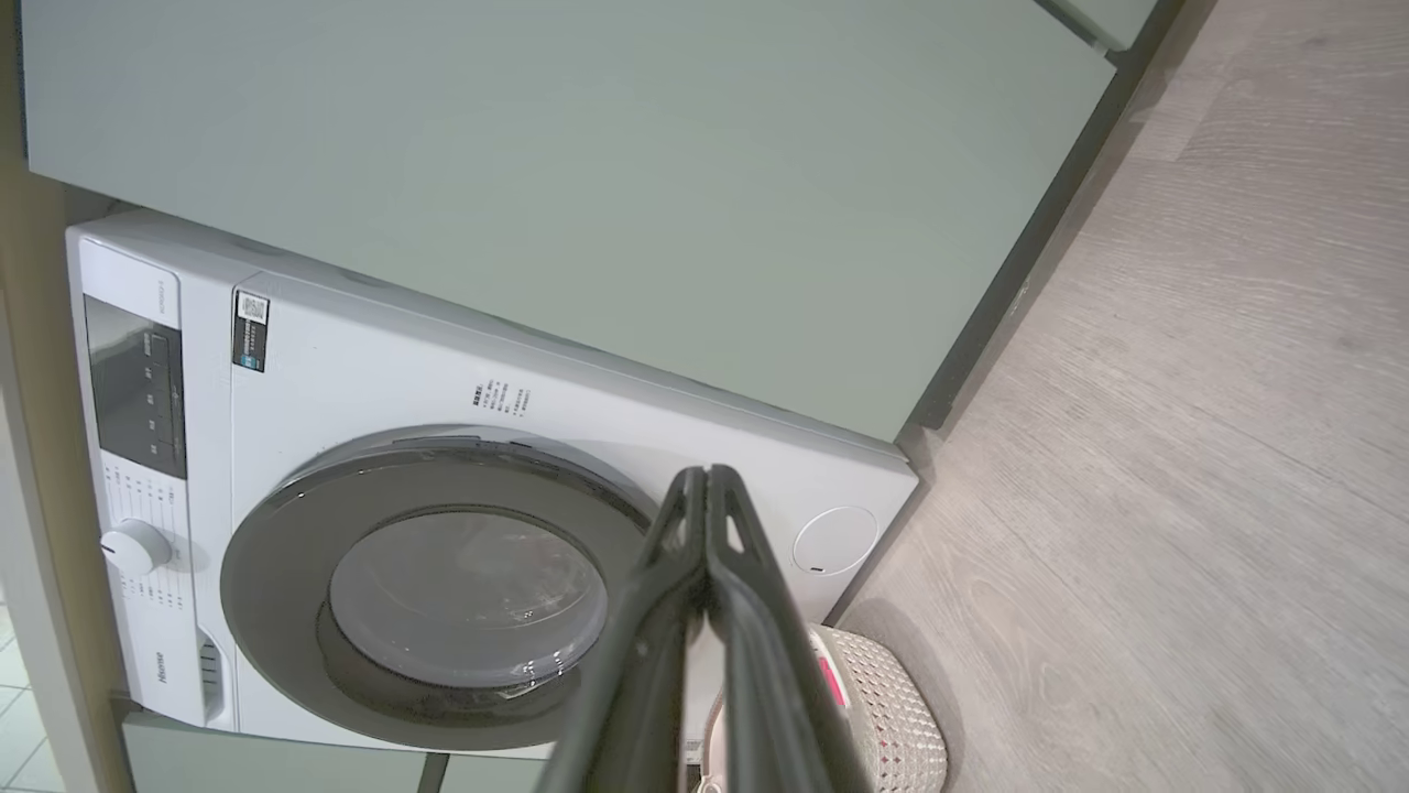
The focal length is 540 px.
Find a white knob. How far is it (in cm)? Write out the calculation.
Location: (133, 544)
Edges: (121, 521), (151, 572)
Span in the image = √((151 − 121)² + (572 − 521)²) = 59 px
True span ≈ 5.9 cm
Distance = focal length × true span / span in the image = 540 × 5.9 / 59 = 54.0 cm
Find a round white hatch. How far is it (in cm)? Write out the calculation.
Location: (836, 539)
Edges: (793, 556), (877, 526)
Span in the image = √((877 − 793)² + (556 − 526)²) = 89 px
True span ≈ 11.7 cm
Distance = focal length × true span / span in the image = 540 × 11.7 / 89 = 71.0 cm
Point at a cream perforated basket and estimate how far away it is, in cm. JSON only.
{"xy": [898, 721], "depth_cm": 55.5}
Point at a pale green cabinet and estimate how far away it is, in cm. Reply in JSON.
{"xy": [550, 165], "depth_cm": 44.4}
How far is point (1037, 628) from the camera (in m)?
0.52
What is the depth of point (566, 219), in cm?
46.7
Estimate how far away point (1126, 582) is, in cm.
46.0
